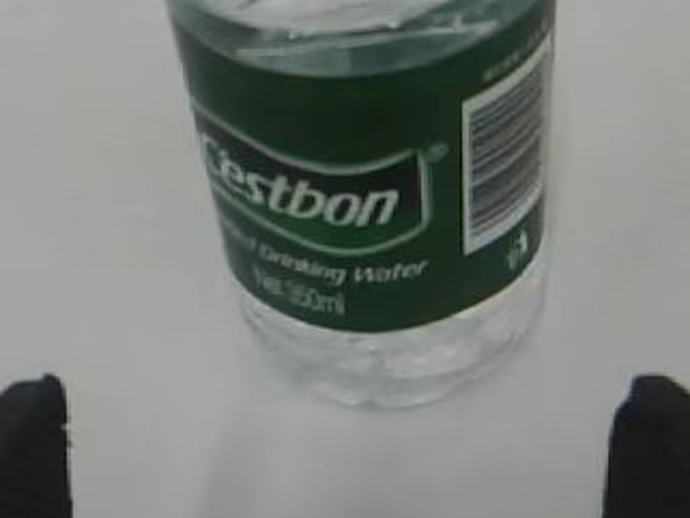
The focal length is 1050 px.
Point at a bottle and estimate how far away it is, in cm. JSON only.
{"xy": [357, 84], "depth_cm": 12.9}
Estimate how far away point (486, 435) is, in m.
0.18
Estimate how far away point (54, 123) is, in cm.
25.6
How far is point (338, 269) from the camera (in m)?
0.15
